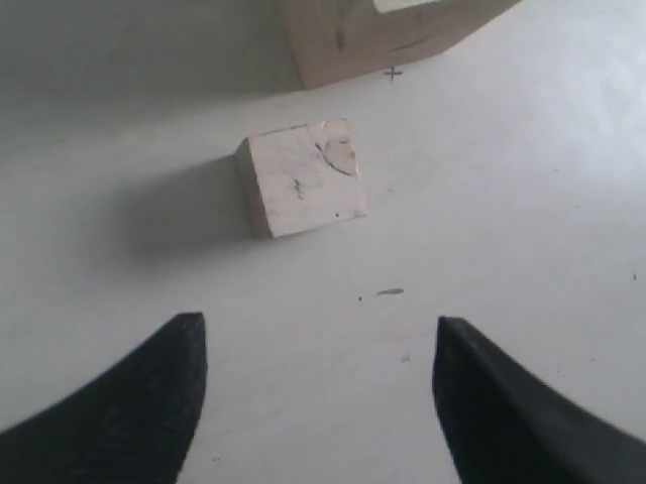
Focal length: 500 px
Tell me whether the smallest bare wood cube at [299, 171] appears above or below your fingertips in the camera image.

Above

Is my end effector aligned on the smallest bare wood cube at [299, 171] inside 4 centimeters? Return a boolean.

True

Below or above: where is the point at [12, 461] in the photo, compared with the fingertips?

Below

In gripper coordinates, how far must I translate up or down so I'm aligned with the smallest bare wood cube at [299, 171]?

Up 2.4 centimeters

